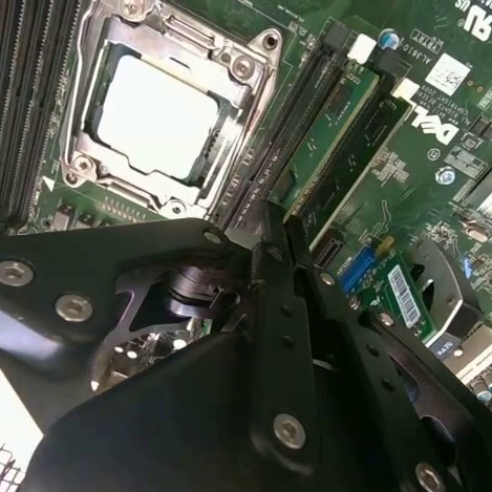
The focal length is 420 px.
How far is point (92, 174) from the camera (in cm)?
18.9
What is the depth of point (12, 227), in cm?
20.5
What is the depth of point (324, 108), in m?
0.167
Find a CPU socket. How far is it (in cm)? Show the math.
Location: (158, 105)
Edges: (72, 88), (253, 131)
Size in the image = √((253 - 72)² + (131 - 88)²) = 186 px
Actual size ≈ 7.7 cm
Depth = focal length × actual size / size in the image = 420 × 7.7 / 186 = 17.4 cm
